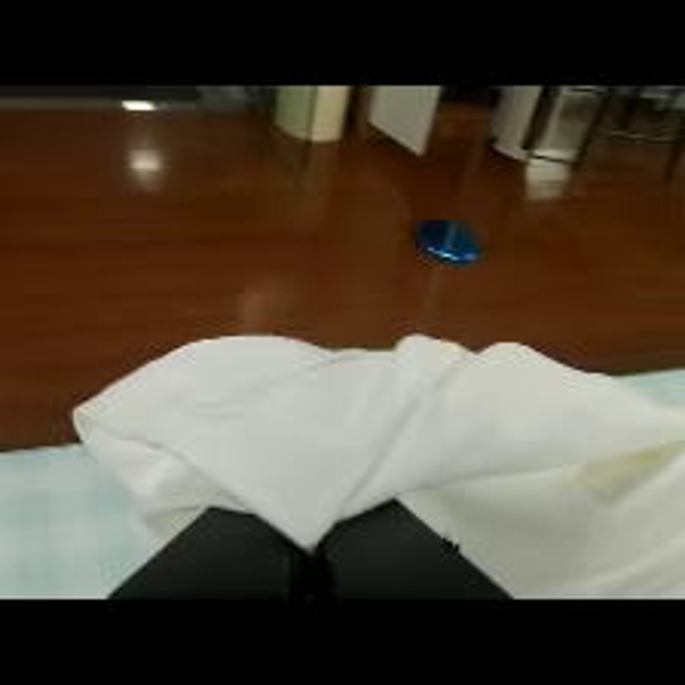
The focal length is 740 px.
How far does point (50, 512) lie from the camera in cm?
75.6

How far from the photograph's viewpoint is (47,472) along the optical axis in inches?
31.08

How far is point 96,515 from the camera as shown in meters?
0.762

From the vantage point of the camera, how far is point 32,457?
799 millimetres

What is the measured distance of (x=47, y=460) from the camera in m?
0.800
